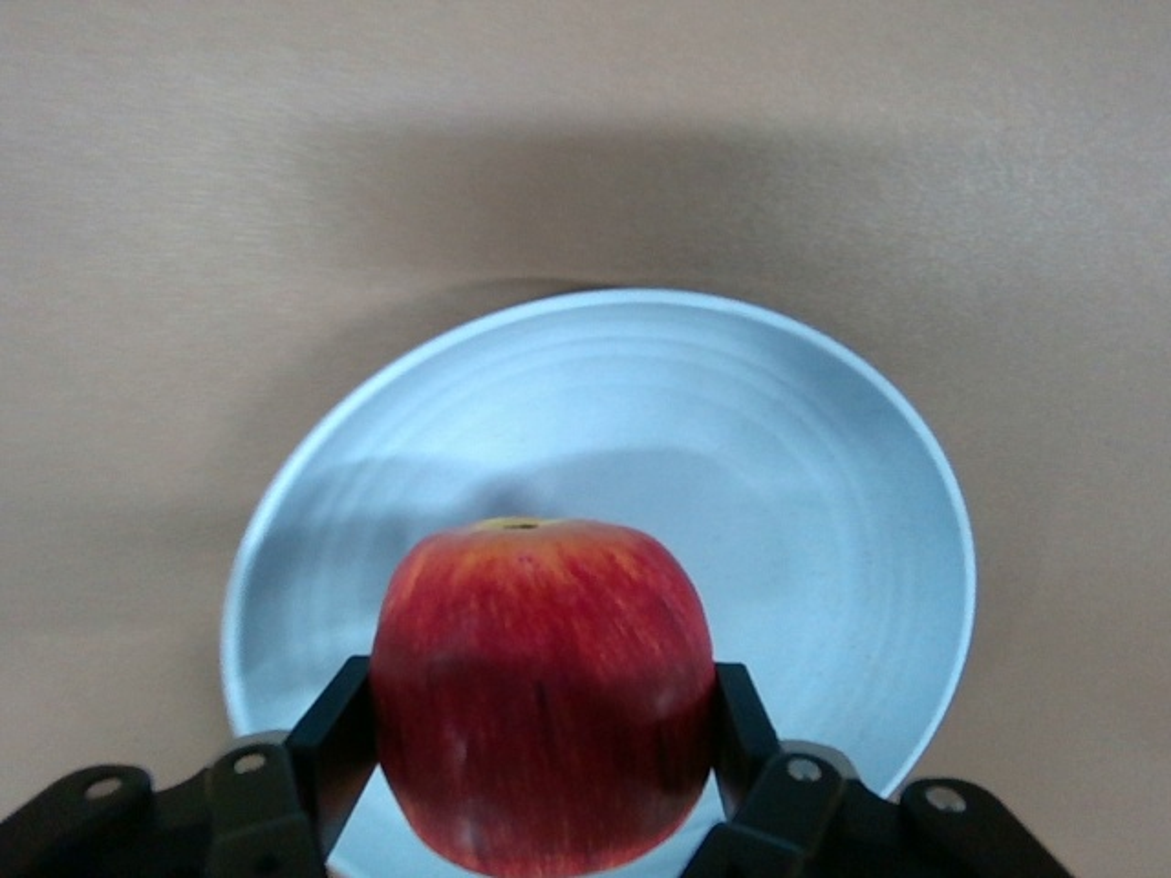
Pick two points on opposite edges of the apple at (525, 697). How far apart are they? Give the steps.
Actual span ≈ 6.4 cm
Edge pixels: (374, 697), (710, 697)
Apparent span = 710 - 374 = 336 px
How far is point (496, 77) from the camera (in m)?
0.16
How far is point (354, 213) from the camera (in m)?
0.17
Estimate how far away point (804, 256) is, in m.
0.18
